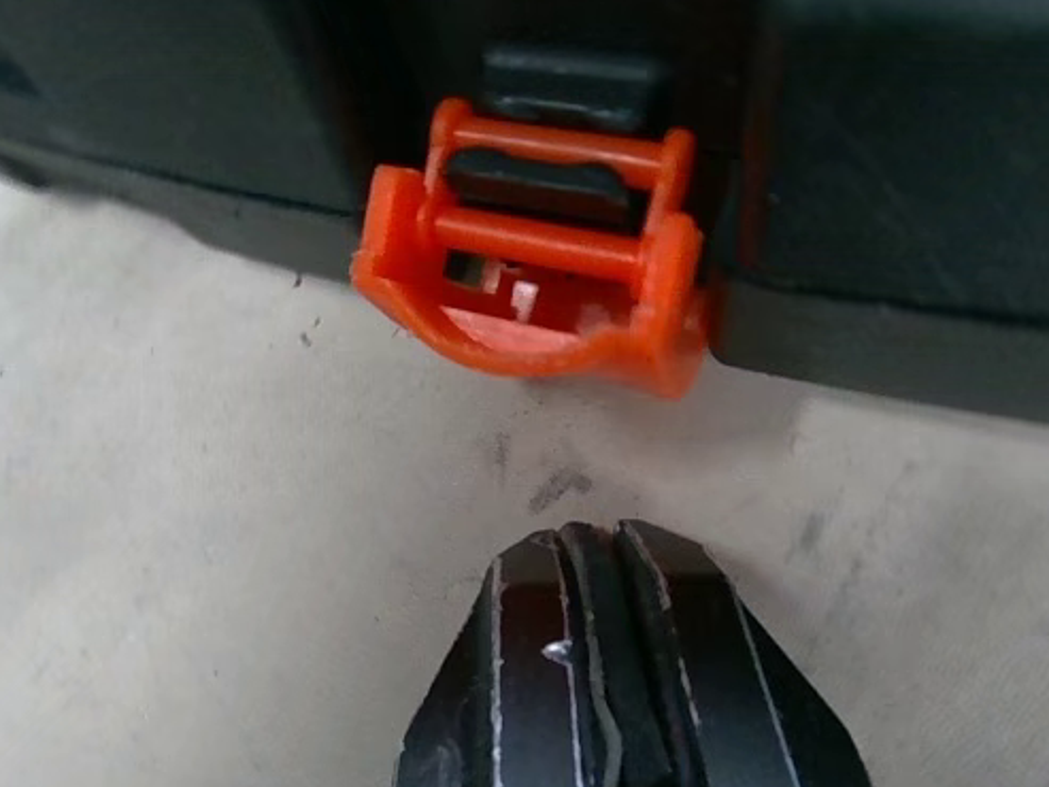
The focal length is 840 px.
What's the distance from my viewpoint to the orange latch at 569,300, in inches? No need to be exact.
3 in
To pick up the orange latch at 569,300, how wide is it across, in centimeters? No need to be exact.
3 cm
